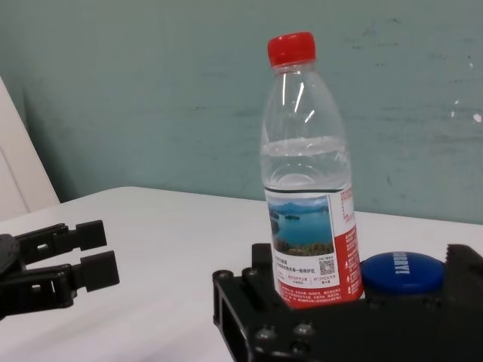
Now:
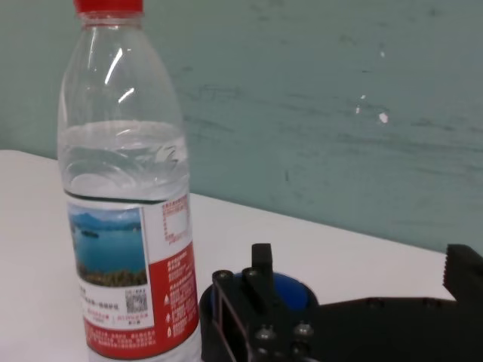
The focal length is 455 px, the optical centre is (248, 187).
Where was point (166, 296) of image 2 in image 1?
[346, 261]
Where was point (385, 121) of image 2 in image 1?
[479, 120]
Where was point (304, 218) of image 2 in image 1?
[409, 215]
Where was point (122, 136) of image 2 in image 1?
[310, 146]
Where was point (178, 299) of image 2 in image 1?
[353, 264]
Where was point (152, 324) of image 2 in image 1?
[338, 283]
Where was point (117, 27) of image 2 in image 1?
[299, 72]
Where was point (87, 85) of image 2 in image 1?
[283, 114]
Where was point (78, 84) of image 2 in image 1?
[275, 114]
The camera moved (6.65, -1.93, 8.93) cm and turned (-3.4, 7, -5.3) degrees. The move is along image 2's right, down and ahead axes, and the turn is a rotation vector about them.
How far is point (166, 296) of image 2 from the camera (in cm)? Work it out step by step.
Match in image 1: (346, 261)
Lens distortion: small
Without the rotation = (346, 261) rotated by (3.4, -7, 5.3) degrees = (283, 238)
Parallax in x = 283 − 166 = 117 px
Pixels from centre = 283 − 248 = 35 px
Depth = (focal length × move right − pixels from centre × move ahead) / parallax = (455 × 6.65 − 35 × 8.93) / 117 = (3025.75 − 312.55) / 117 = 2713.2 / 117 = 23.2 cm
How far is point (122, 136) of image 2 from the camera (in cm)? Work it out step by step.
Match in image 1: (310, 146)
Lens distortion: small
Without the rotation = (310, 146) rotated by (3.4, -7, 5.3) degrees = (259, 122)
Parallax in x = 259 − 122 = 137 px
Pixels from centre = 259 − 248 = 11 px
Depth = (focal length × move right − pixels from centre × move ahead) / parallax = (455 × 6.65 − 11 × 8.93) / 137 = (3025.75 − 98.23) / 137 = 2927.52 / 137 = 21.4 cm
